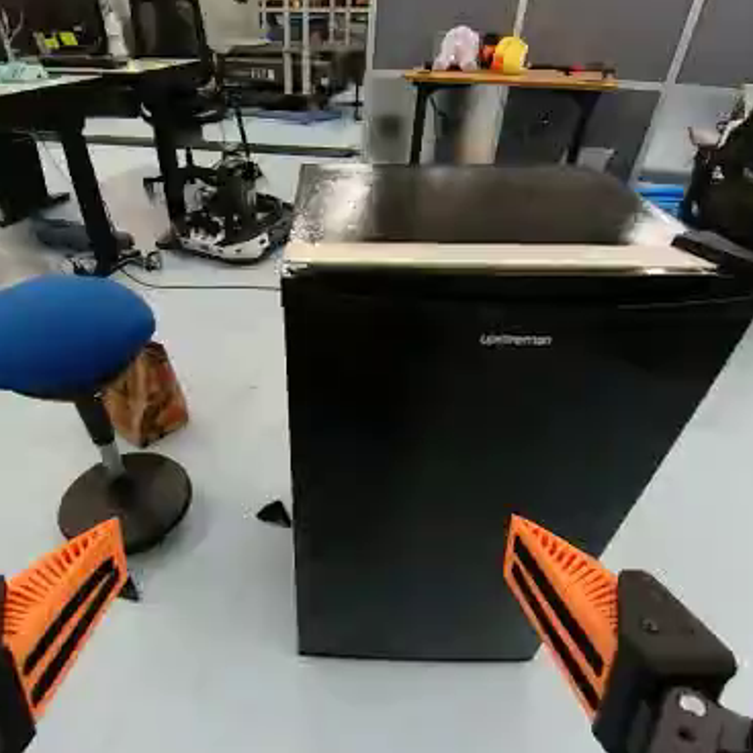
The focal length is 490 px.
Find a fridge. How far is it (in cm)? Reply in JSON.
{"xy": [475, 201], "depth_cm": 60.5}
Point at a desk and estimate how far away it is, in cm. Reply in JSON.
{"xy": [15, 95], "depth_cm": 136.5}
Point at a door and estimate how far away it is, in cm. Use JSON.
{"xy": [404, 457], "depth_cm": 58.9}
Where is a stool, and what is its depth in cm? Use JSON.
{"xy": [60, 334], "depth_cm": 76.9}
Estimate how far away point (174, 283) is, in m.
2.205
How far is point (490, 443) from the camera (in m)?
0.567
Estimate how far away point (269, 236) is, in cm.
239.8
